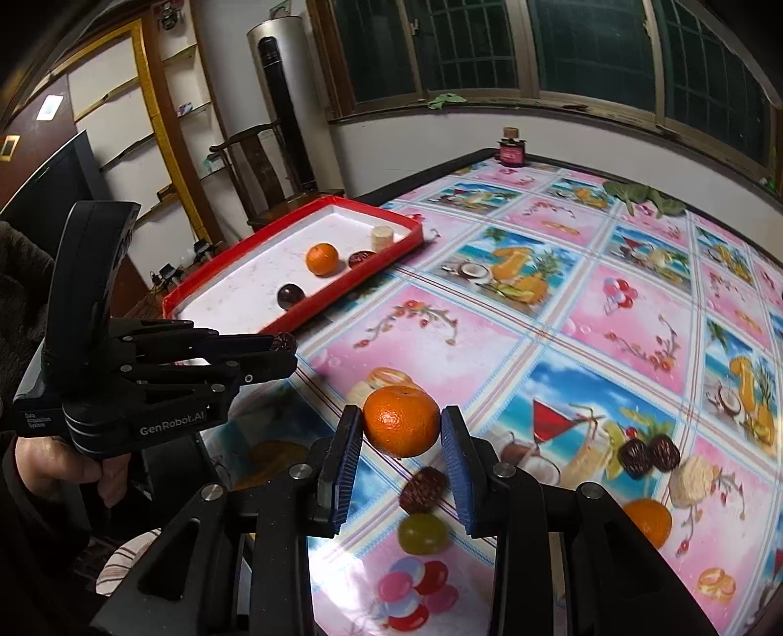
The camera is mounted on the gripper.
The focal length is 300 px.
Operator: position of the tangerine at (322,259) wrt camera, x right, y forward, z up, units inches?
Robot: -3.3, 12.2, 3.3
